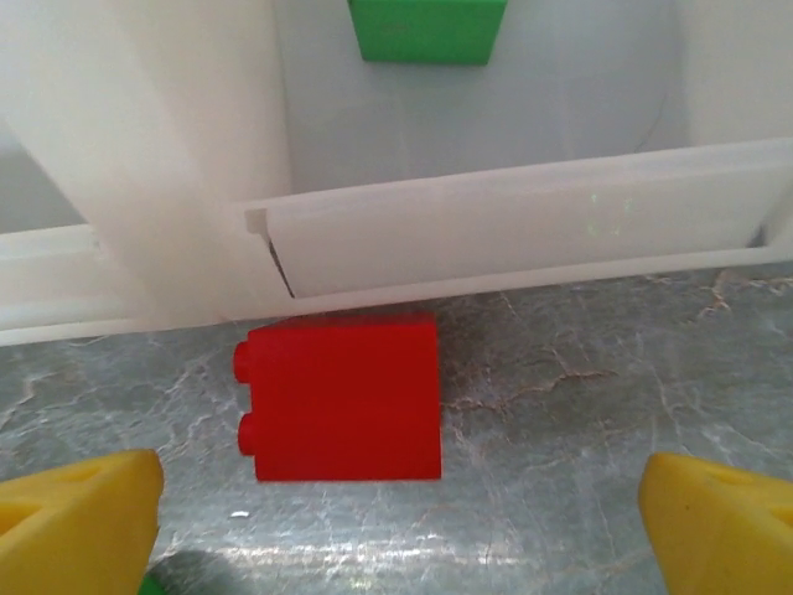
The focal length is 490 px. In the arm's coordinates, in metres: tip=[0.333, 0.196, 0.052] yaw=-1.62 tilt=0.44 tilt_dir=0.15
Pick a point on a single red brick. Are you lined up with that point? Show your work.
Single red brick: pixel (343, 397)
Where the gripper would land: (405, 469)
Offset right in the picture ≈ -0.012 m
Offset up in the picture ≈ 0.014 m
Picture right, in the arm's axes = (cos(yaw), sin(yaw)) = (cos(-1.62), sin(-1.62)) = (-0.049, -0.999)
Picture up, in the arm's axes = (-sin(yaw), cos(yaw)) = (0.999, -0.049)
Move = offset right * picture right + offset up * picture up = -0.012 * (-0.049, -0.999) + 0.014 * (0.999, -0.049) = (0.015, 0.011) m
New position = tip + move = (0.333, 0.196) + (0.015, 0.011) = (0.348, 0.207) m
Distance to move = sqrt(0.015^2 + 0.011^2) = 0.019 m
Lined up (within 0.02 m)? 0.019 < 0.02, so yes
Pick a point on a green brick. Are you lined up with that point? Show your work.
Green brick: pixel (425, 29)
Where the gripper would land: (405, 469)
Offset right in the picture ≈ 0.004 m
Offset up in the picture ≈ 0.093 m
Picture right, in the arm's axes = (cos(yaw), sin(yaw)) = (cos(-1.62), sin(-1.62)) = (-0.049, -0.999)
Picture up, in the arm's axes = (-sin(yaw), cos(yaw)) = (0.999, -0.049)
Move = offset right * picture right + offset up * picture up = 0.004 * (-0.049, -0.999) + 0.093 * (0.999, -0.049) = (0.093, -0.009) m
New position = tip + move = (0.333, 0.196) + (0.093, -0.009) = (0.426, 0.187) m
Distance to move = sqrt(0.093^2 + (-0.009)^2) = 0.093 m
Lined up (within 0.02 m)? 0.093 >= 0.02, so no
